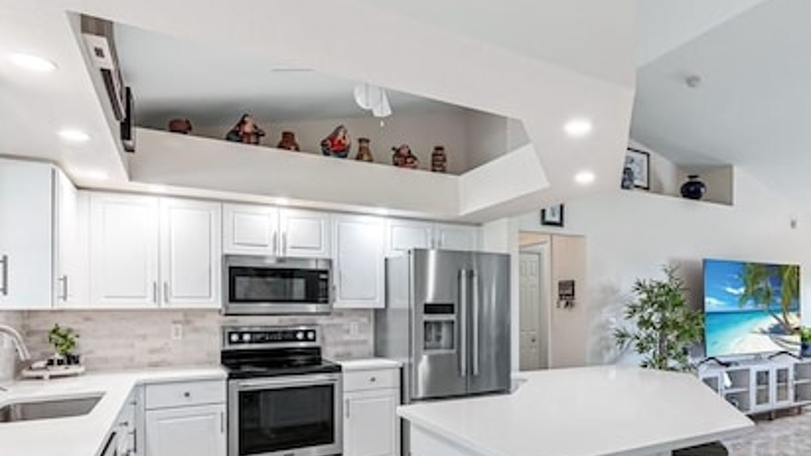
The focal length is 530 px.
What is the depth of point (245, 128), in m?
3.676
